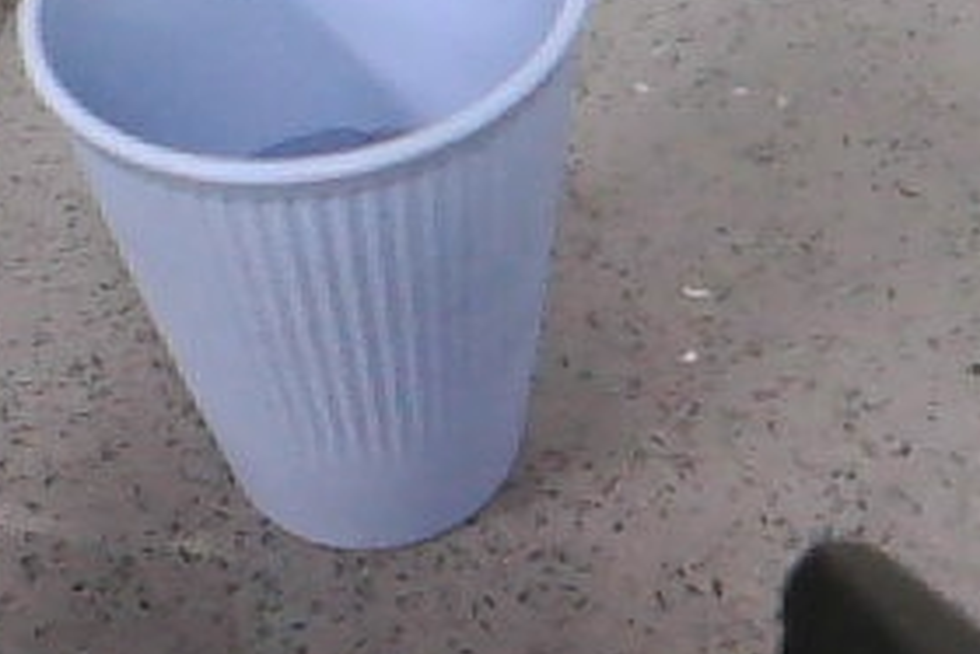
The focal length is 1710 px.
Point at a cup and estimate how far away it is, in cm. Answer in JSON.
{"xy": [316, 169], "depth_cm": 21.8}
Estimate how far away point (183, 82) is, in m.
0.28
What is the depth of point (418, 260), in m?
0.24
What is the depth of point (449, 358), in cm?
25.7
